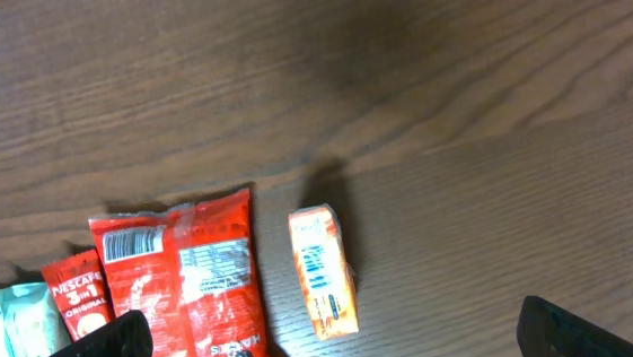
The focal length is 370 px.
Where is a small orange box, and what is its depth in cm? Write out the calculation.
Pixel: (322, 267)
Edges: (307, 208), (340, 336)
Size in pixels = √((340 − 307)² + (336 − 208)²) = 132 px
True size ≈ 7.7 cm
Distance from the camera = focal length × true size ÷ size in pixels = 370 × 7.7 ÷ 132 = 21.6 cm
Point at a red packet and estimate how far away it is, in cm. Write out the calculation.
Pixel: (73, 276)
Edges: (58, 304), (104, 285)
Size in pixels = √((104 − 58)² + (304 − 285)²) = 50 px
True size ≈ 3.2 cm
Distance from the camera = focal length × true size ÷ size in pixels = 370 × 3.2 ÷ 50 = 23.7 cm
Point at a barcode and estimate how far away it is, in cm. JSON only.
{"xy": [129, 243], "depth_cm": 23.7}
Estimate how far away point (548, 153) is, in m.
0.251
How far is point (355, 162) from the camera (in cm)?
25.6
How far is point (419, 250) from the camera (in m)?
0.256
